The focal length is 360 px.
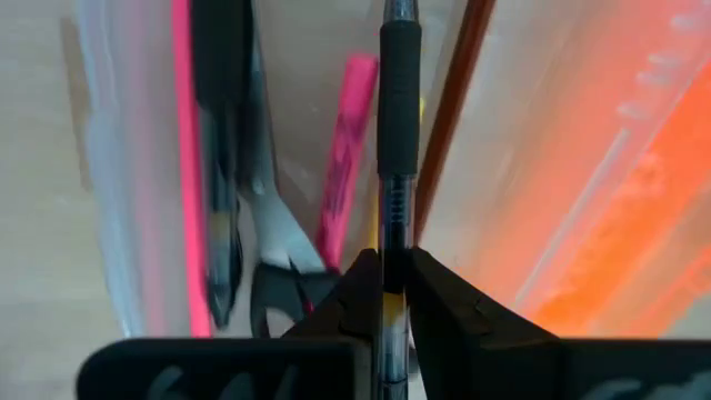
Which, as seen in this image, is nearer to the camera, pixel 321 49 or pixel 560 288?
pixel 321 49

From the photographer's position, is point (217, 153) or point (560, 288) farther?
point (560, 288)

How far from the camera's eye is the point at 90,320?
0.13 m

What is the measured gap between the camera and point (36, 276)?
11.4 cm

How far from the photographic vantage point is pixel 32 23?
81 millimetres

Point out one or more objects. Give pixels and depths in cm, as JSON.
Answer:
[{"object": "black grip", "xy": [398, 100], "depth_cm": 8.5}, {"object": "pink pen", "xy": [342, 145], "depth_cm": 10.7}]

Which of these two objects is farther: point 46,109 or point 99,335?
point 99,335

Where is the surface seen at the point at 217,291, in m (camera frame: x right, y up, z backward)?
(-0.047, -0.030, -0.119)

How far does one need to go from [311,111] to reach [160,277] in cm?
8.2

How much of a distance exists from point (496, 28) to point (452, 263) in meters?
0.11

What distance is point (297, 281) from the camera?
11.7 centimetres

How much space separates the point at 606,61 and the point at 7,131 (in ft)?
0.66

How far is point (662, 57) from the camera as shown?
151mm

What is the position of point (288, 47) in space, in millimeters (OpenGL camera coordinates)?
(-20, 44, -101)

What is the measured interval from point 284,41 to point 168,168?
5.2 centimetres

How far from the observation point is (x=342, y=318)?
64 mm

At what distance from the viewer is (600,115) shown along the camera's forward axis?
0.16m

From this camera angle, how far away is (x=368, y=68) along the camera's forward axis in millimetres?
107
